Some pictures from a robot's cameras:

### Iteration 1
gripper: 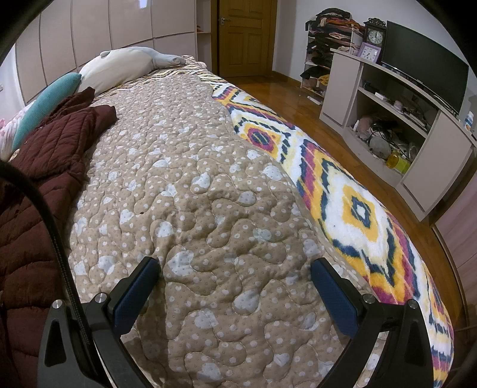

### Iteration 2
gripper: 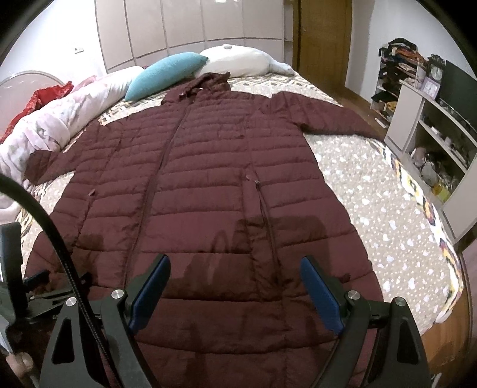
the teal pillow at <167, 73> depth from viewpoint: 635 mm
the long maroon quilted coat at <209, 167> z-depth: 259 mm
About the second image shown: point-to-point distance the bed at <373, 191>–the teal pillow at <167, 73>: 883 mm
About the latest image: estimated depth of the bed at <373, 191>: 238 mm
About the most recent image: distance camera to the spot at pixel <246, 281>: 155 mm
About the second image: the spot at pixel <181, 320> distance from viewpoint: 135 mm
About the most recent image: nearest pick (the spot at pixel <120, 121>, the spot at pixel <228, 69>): The spot at pixel <120, 121>
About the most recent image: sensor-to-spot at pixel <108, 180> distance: 270 mm
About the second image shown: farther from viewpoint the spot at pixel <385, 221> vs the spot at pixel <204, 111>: The spot at pixel <204, 111>
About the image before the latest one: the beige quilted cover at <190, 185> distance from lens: 140 mm
